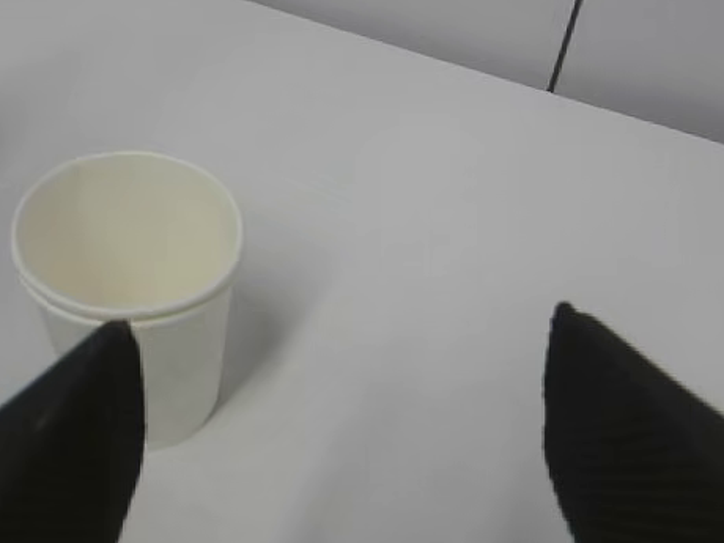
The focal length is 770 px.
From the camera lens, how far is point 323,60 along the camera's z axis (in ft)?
1.616

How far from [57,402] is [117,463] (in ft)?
0.064

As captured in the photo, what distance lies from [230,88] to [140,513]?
268 millimetres

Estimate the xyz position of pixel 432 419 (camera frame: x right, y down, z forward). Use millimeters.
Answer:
(27, 58, 311)

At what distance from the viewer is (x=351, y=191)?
0.403 meters

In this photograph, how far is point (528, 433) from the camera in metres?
0.311

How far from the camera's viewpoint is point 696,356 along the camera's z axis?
348mm

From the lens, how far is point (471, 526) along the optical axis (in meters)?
0.282

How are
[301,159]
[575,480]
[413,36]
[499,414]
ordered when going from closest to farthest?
[575,480]
[499,414]
[301,159]
[413,36]

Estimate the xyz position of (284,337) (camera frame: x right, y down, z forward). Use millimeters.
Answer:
(-33, 28, 331)

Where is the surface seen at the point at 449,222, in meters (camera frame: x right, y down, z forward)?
(0.045, -0.025, 0.393)

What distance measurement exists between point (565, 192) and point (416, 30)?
6.76 inches

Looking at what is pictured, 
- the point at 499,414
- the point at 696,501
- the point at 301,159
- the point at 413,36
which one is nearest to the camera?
the point at 696,501

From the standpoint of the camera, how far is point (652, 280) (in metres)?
0.380

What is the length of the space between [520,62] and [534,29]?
0.99 inches

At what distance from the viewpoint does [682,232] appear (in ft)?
1.339

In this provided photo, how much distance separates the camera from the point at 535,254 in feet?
1.261

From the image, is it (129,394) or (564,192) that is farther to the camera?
(564,192)

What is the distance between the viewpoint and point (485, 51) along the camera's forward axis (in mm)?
509

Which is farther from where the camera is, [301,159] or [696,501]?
[301,159]

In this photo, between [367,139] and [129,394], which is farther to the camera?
[367,139]

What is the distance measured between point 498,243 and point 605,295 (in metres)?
0.056
